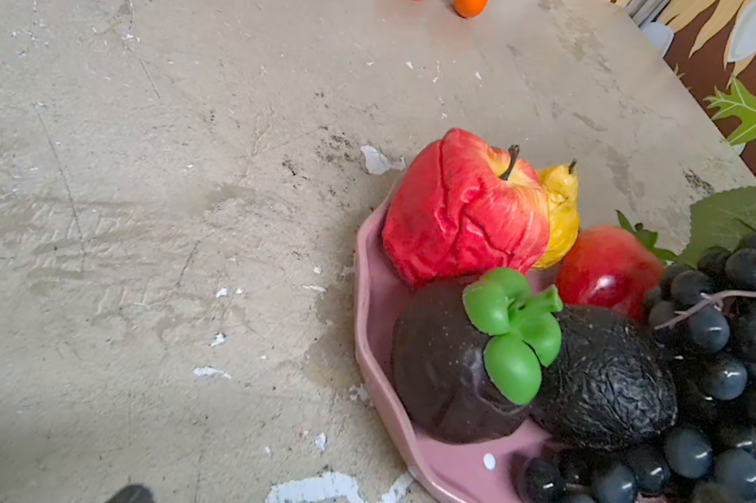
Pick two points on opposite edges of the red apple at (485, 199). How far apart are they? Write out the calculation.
Real size ≈ 7.2 cm
Opposite edges: (385, 215), (545, 191)
Size in pixels = √((545 - 385)² + (215 - 191)²) = 162 px
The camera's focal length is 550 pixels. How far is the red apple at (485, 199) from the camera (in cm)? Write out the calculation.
Distance = focal length · real size / size in pixels = 550 · 7.2 / 162 = 24.4 cm
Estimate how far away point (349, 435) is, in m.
0.22
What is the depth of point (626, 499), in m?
0.22
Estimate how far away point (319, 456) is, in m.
0.21
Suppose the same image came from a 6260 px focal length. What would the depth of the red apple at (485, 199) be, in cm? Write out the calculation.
Distance = focal length · real size / size in pixels = 6260 · 7.2 / 162 = 278.2 cm
